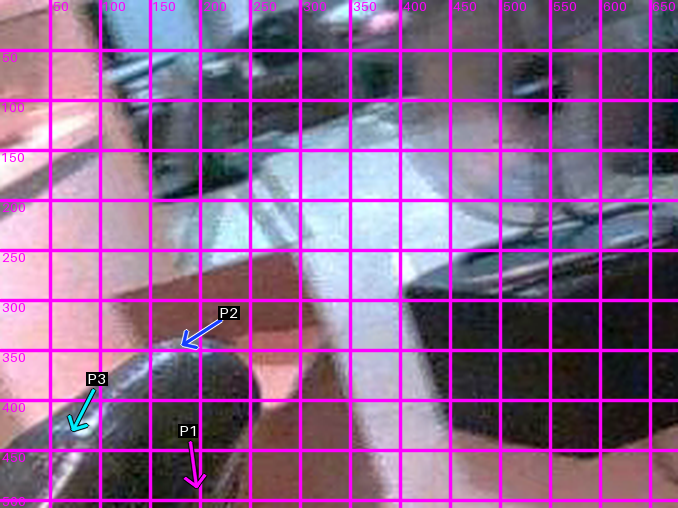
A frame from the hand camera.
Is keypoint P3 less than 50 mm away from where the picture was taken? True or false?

false

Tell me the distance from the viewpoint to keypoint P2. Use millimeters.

around 101 mm

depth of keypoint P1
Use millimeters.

around 88 mm

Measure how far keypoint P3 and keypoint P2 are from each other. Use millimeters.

around 22 mm

